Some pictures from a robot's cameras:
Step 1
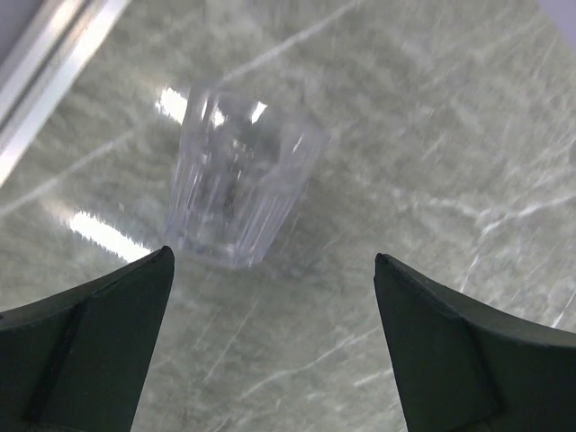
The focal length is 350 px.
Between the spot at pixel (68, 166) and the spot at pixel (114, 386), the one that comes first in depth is the spot at pixel (114, 386).
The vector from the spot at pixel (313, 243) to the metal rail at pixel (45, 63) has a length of 0.217 m.
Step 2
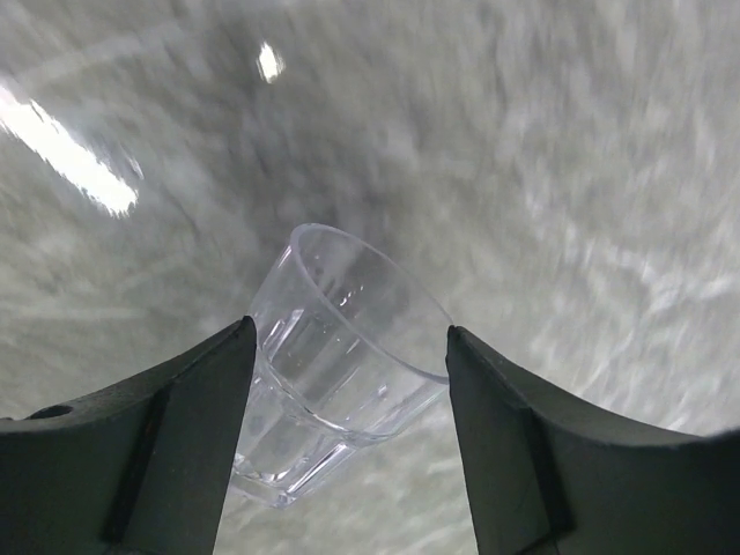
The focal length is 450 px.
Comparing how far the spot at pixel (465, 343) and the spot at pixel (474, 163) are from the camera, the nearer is the spot at pixel (465, 343).
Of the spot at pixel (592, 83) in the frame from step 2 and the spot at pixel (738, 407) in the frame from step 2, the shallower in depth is the spot at pixel (592, 83) in the frame from step 2.
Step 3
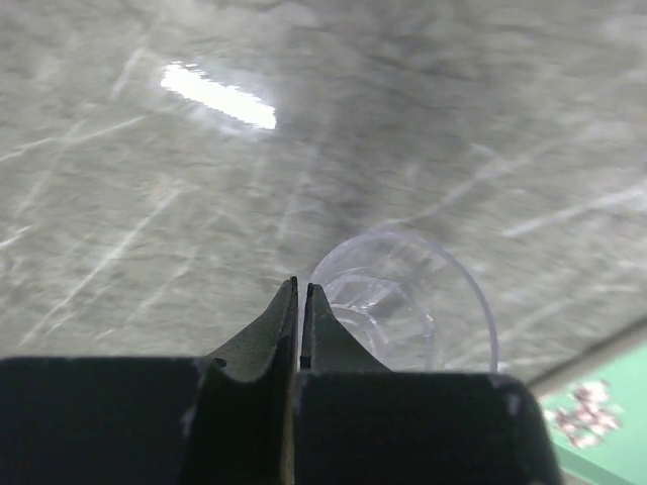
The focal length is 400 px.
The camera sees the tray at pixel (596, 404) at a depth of 0.331 m.
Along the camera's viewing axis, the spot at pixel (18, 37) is 0.165 m out.
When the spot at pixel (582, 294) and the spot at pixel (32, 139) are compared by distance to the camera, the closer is the spot at pixel (32, 139).
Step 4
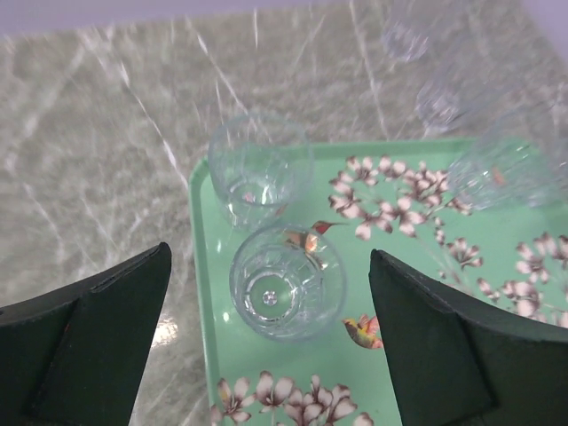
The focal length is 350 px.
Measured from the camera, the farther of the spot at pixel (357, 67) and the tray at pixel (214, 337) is the spot at pixel (357, 67).
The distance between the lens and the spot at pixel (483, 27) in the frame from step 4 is 0.549 m.
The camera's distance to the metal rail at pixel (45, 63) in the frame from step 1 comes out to 0.220 m.
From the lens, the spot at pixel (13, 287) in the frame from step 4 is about 0.285 m away.
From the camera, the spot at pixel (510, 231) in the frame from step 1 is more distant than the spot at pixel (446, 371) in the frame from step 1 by 0.235 m.
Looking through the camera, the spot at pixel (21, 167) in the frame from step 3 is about 0.201 m away.
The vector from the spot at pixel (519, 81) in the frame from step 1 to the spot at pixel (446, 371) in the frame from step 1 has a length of 0.294 m.
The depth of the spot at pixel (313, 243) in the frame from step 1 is 0.275 m.
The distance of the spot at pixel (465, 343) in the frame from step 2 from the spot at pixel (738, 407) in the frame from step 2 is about 0.391 m.
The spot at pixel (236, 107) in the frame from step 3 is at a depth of 0.183 m.
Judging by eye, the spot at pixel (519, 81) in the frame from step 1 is 0.284 m from the camera.
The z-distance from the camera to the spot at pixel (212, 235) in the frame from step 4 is 0.333 m.
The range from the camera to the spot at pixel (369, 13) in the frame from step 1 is 0.246 m.
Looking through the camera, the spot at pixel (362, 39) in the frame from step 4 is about 0.479 m away.
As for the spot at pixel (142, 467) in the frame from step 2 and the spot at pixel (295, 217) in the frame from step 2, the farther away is the spot at pixel (295, 217) in the frame from step 2.
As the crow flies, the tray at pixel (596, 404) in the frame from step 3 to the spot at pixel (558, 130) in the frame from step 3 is 0.264 m.
